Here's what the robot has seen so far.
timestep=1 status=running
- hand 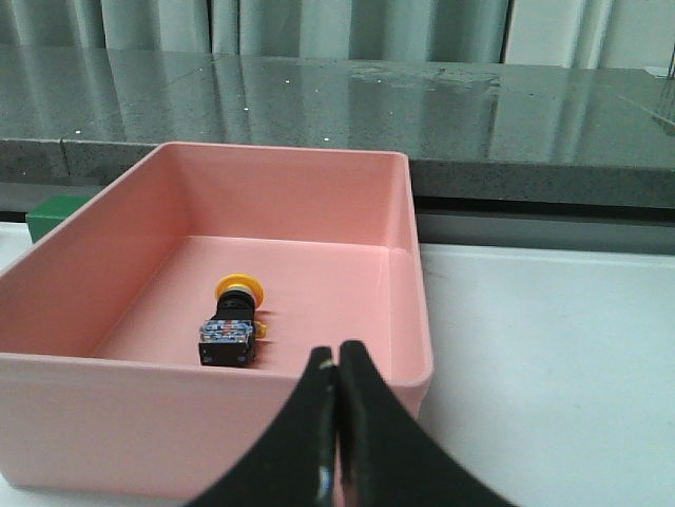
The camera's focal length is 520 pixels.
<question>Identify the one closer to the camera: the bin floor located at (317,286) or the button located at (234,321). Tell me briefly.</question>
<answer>Pretty sure it's the button.</answer>
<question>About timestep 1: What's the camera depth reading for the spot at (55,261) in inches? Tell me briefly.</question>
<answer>Estimated at 13.2 inches.</answer>
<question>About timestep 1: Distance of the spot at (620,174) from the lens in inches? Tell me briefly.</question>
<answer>Somewhere near 19.6 inches.</answer>
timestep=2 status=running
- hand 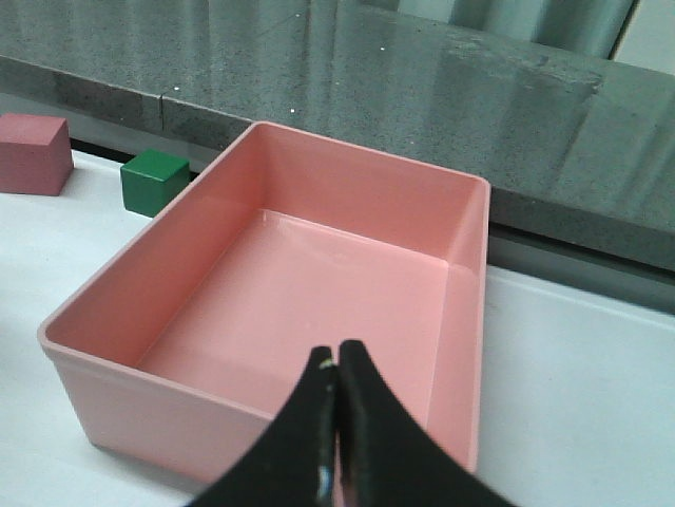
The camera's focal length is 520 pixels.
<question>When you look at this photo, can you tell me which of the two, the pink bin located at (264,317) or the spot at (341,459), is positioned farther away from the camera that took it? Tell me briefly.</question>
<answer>The pink bin located at (264,317) is the more distant one.</answer>
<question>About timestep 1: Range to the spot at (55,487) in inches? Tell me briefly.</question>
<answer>Roughly 11.1 inches.</answer>
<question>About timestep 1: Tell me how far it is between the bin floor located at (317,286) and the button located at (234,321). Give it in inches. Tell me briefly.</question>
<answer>It comes to 4.5 inches.</answer>
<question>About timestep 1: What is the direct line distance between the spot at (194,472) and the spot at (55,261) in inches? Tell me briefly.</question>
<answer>Roughly 6.5 inches in a straight line.</answer>
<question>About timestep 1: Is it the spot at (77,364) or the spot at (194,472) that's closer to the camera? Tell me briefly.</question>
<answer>It looks like the spot at (77,364) is nearer.</answer>
